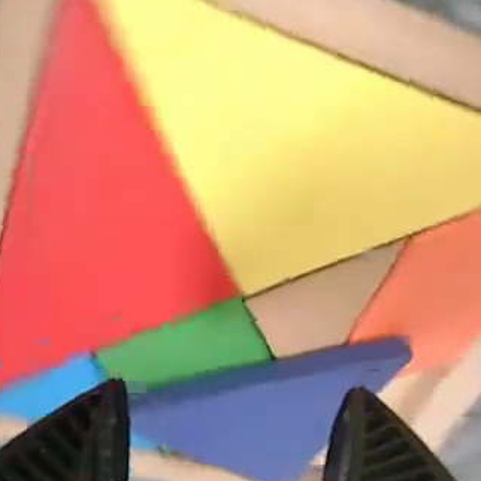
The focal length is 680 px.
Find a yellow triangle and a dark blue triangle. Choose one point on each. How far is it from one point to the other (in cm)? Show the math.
Yellow triangle: pixel (314, 159), depth ~ 13.6 cm
Dark blue triangle: pixel (257, 423), depth ~ 17.2 cm
Difference across the image ~ 6.1 cm
Depth difference = 17.2 - 13.6 = 3.6 cm
Total distance = sqrt(difference across the image**2 + depth difference**2) = sqrt(6.1**2 + 3.6**2) = 7.1 cm
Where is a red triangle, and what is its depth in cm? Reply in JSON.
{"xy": [108, 256], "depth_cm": 15.1}
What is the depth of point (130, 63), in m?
0.127
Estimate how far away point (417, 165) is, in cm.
13.6
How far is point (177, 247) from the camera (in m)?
0.149
